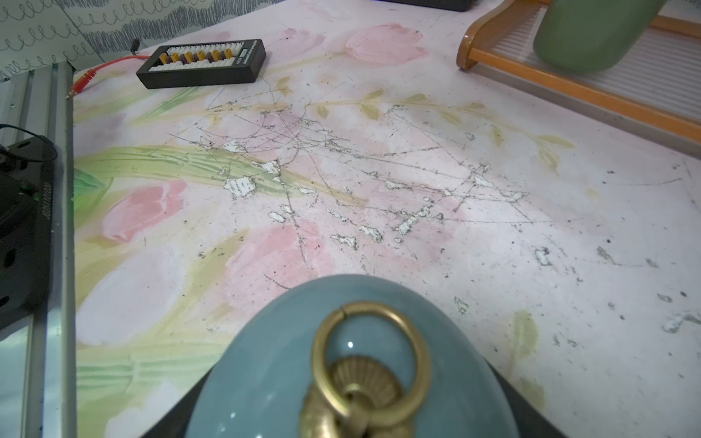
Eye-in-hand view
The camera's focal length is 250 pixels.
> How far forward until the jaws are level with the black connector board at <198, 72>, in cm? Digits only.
26.6
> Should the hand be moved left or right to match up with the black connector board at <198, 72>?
left
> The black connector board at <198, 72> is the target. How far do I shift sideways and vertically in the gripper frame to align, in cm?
17.9 to the left and 9.9 up
